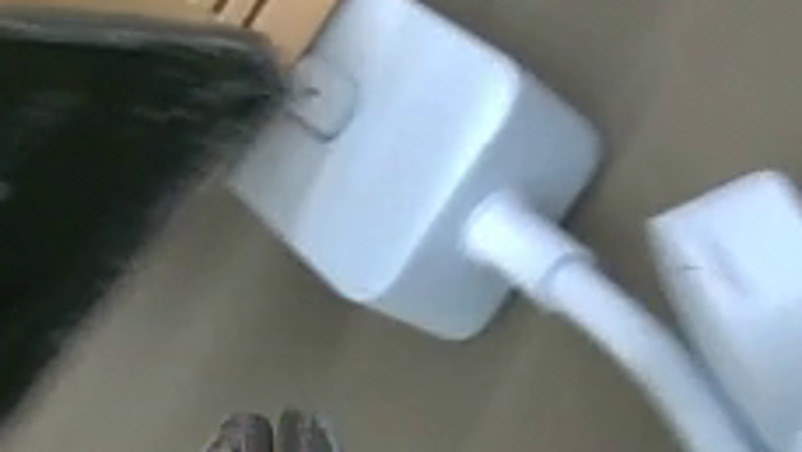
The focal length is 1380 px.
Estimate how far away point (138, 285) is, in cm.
29.9
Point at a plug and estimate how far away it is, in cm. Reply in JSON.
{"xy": [408, 120], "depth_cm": 21.4}
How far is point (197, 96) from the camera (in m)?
0.197
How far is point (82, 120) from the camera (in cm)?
18.7
